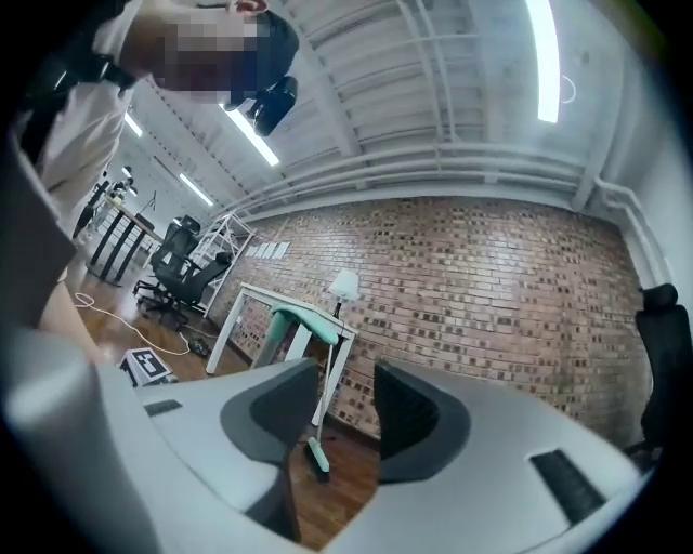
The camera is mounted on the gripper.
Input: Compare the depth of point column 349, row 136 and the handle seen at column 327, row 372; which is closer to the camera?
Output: In the depth comparison of point column 349, row 136 and the handle seen at column 327, row 372, the closer one is the handle seen at column 327, row 372.
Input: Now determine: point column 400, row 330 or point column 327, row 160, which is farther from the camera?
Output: When point column 400, row 330 and point column 327, row 160 are compared by camera distance, the farther is point column 327, row 160.
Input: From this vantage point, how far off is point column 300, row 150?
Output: Relative to the camera, point column 300, row 150 sits at a depth of 212 cm.
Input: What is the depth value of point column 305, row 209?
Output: The camera is separated from point column 305, row 209 by 251 cm.
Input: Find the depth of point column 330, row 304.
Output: The distance from the camera to point column 330, row 304 is 141 cm.
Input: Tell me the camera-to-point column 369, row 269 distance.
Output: In camera coordinates, point column 369, row 269 has a depth of 144 cm.
